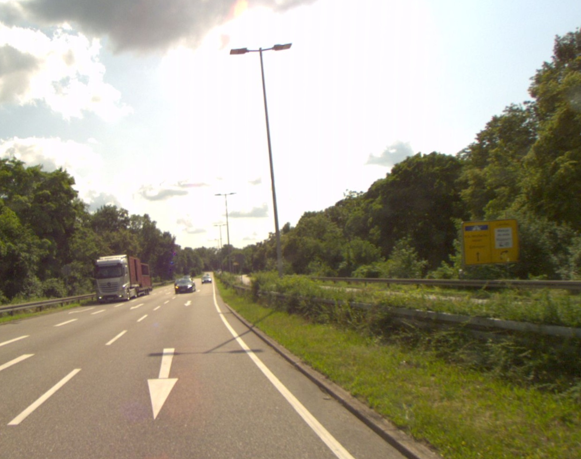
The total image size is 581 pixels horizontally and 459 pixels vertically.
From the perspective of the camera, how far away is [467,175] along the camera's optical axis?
6180cm

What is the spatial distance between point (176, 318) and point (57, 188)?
3182cm

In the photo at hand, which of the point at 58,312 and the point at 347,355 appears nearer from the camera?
the point at 347,355

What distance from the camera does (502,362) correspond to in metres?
5.87

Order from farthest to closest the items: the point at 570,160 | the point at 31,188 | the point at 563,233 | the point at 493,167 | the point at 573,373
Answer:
the point at 493,167 > the point at 31,188 > the point at 570,160 > the point at 563,233 > the point at 573,373

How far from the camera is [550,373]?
204 inches

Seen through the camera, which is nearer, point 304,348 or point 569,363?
point 569,363

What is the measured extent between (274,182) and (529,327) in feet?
41.3

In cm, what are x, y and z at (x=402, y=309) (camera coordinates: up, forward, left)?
(-144, 831, -182)

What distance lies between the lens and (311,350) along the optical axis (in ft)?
27.6

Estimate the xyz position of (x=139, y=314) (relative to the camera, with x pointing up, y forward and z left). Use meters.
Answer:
(-4.04, 19.42, 7.28)

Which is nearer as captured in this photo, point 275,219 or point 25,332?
point 25,332

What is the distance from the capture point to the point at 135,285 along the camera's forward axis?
3627 cm

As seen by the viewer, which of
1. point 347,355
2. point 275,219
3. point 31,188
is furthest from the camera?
point 31,188

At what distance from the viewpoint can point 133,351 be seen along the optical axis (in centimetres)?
928

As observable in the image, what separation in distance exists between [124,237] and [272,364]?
2321 inches

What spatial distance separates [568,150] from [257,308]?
73.7 ft

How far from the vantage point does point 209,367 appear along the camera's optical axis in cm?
768

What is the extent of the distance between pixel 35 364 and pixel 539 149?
30.6 meters

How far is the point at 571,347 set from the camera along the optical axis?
5124 millimetres

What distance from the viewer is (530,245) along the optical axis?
2621cm

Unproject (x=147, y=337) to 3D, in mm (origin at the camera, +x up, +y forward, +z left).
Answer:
(-3106, 11667, 4163)

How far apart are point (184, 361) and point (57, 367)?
8.63 feet
